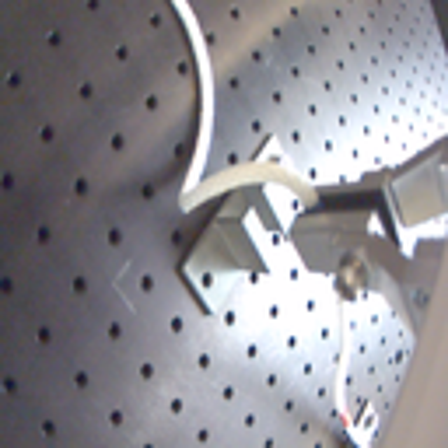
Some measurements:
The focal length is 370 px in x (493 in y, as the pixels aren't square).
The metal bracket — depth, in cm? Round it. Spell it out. eighteen centimetres
